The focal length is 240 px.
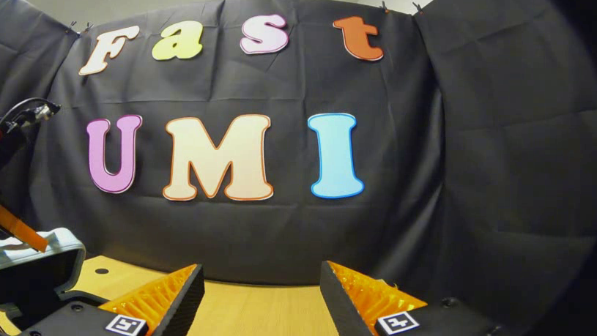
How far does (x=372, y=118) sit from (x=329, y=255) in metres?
0.554

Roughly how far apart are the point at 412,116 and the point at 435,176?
281 mm

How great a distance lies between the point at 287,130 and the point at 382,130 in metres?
0.343

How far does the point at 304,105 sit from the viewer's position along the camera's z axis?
78.2cm

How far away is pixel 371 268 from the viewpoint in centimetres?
78.7

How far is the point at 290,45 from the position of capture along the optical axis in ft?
2.636

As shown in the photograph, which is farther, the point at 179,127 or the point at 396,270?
the point at 396,270

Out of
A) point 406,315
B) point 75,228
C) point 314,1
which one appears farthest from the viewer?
point 314,1

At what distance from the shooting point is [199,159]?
0.713 metres

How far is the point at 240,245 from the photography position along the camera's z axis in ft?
2.312

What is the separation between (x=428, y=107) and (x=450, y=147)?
20.5 cm

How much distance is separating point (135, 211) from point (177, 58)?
2.253 feet

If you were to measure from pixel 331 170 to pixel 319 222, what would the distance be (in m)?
0.195

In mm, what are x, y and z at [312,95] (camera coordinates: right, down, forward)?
(55, -287, 789)

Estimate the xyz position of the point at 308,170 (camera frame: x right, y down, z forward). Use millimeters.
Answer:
(31, 8, 756)

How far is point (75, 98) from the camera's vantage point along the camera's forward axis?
643 millimetres

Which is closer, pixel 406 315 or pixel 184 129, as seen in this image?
pixel 406 315

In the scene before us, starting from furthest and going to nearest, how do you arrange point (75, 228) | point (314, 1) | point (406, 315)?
point (314, 1), point (75, 228), point (406, 315)

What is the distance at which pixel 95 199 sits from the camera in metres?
0.634

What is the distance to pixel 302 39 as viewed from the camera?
0.811 m

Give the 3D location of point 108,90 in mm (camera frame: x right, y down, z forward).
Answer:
(-770, -366, 680)

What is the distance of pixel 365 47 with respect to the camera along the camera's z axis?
83.6 centimetres
